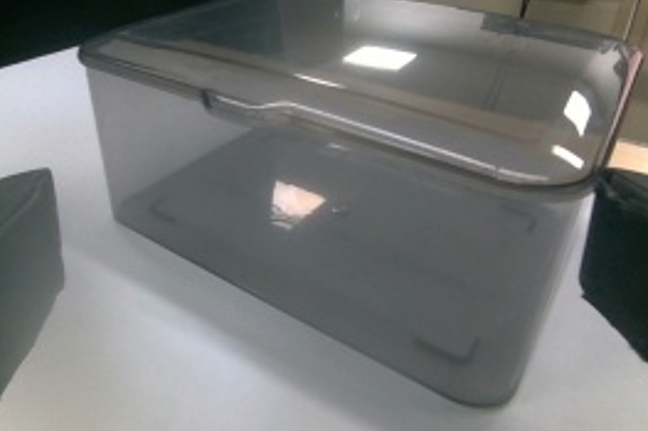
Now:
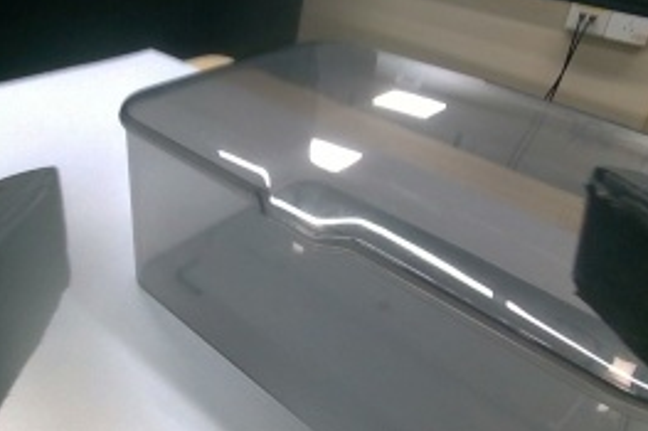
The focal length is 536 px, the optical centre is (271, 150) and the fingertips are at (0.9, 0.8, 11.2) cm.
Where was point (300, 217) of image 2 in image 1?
[242, 105]
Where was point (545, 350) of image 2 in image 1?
[455, 168]
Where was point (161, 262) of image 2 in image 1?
[136, 201]
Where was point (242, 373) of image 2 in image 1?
[218, 280]
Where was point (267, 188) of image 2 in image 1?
[214, 89]
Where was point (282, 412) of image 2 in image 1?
[257, 305]
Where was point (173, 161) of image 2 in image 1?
[132, 85]
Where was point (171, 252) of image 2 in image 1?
[145, 192]
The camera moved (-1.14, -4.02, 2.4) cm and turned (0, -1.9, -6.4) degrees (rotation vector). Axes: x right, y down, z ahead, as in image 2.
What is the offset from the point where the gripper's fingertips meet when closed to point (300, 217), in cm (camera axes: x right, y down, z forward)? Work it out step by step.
Same point in image 1: (242, 105)
Lens distortion: small
Without the rotation = (242, 105) rotated by (0, 1.9, 6.4) degrees = (265, 103)
Disparity in y = 103 - 217 = -114 px
Pixels from centre = 103 - 150 = -47 px
Depth = (focal length * move down - pixels from centre * move ahead) / disparity = (536 * (-4.02) - (-47) * 2.4) / (-114) = (-2154.72 - (-112.8)) / (-114) = -2041.92 / (-114) = 17.9 cm
Right of the camera = (x - centre x) * depth / focal length = (300 - 271) * 17.9 / 536 = 1.0 cm
Down from the camera = (y - centre y) * depth / focal length = (217 - 150) * 17.9 / 536 = 2.2 cm
From the fingertips = (right, down, depth) - fingertips = (1.0, 2.2, 17.9) - (0.9, 0.8, 11.2) = (0.1, 1.4, 6.7) cm
Between the fingers? no
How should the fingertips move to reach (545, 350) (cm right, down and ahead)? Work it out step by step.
Same point in image 1: (455, 168)
Lens distortion: small
Without the rotation = (455, 168) rotated by (0, 1.9, 6.4) degrees = (472, 190)
Disparity in y = 190 - 350 = -160 px
Pixels from centre = 190 - 150 = 40 px
Depth = (focal length * move down - pixels from centre * move ahead) / disparity = (536 * (-4.02) - 40 * 2.4) / (-160) = (-2154.72 - 96) / (-160) = -2250.72 / (-160) = 14.1 cm
Right of the camera = (x - centre x) * depth / focal length = (545 - 271) * 14.1 / 536 = 7.2 cm
Down from the camera = (y - centre y) * depth / focal length = (350 - 150) * 14.1 / 536 = 5.3 cm
From the fingertips = (right, down, depth) - fingertips = (7.2, 5.3, 14.1) - (0.9, 0.8, 11.2) = (6.3, 4.5, 2.9) cm
Between the fingers? no
